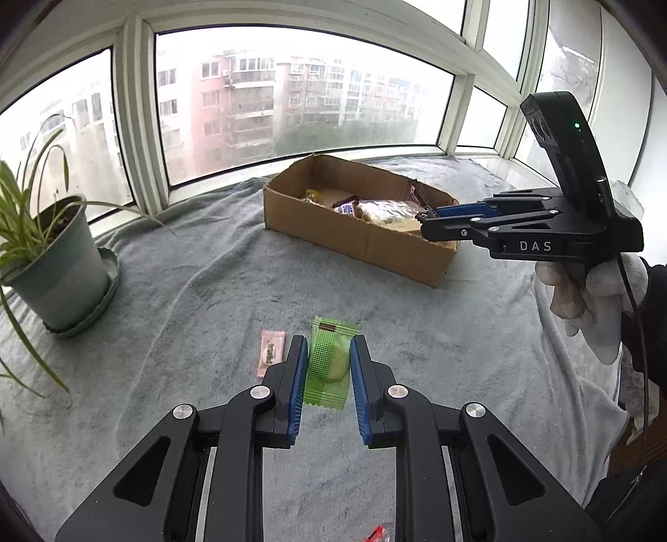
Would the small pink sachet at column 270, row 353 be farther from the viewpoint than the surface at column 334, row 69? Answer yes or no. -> no
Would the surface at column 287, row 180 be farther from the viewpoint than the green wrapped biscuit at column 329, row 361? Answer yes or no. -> yes
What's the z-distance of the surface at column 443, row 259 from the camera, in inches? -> ~10.4 in
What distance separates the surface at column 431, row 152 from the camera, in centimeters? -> ~70.2 cm
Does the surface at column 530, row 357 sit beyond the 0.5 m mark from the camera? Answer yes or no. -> no
